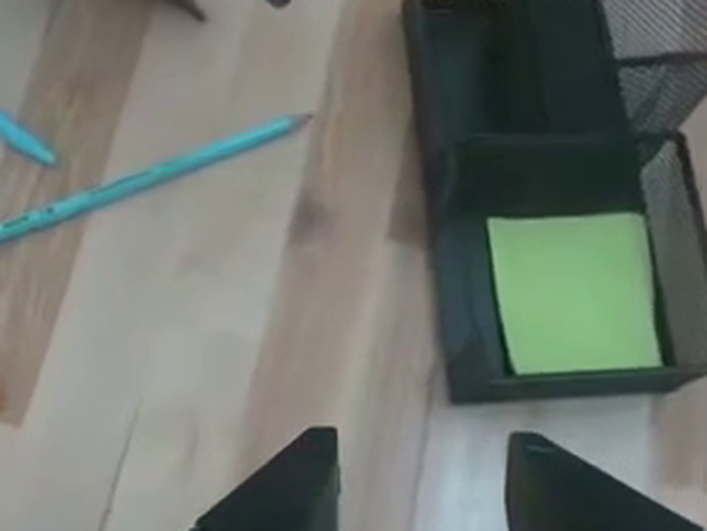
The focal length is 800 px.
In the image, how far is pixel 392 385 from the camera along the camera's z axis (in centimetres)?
34.1

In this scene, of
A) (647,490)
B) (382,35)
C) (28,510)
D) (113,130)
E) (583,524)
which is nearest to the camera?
(583,524)

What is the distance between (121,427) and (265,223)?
109 millimetres

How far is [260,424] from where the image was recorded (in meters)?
0.329

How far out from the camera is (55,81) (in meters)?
0.375

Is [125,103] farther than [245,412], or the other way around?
[125,103]

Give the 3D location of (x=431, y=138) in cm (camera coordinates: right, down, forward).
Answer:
(3.5, -5.7, 36.5)

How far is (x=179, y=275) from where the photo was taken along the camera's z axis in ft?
1.142

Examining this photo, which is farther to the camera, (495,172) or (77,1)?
(77,1)

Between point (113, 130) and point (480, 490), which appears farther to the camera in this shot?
point (113, 130)

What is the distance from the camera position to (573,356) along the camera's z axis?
0.346 m

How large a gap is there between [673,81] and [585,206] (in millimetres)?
78

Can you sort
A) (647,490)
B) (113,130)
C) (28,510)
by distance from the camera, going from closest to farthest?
(28,510), (647,490), (113,130)

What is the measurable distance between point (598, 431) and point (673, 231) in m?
0.093

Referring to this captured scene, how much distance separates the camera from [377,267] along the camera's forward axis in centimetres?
36.0

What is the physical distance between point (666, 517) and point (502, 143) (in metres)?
0.266

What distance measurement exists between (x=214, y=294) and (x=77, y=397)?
7.1 centimetres

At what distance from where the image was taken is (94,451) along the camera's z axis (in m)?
0.318

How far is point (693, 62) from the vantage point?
0.979 ft

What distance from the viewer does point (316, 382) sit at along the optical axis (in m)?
0.338

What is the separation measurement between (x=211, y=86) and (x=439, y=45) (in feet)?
0.362

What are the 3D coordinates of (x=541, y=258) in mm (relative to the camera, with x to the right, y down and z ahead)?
(85, -3, 360)

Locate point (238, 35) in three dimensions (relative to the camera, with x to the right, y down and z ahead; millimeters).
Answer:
(-56, -111, 394)
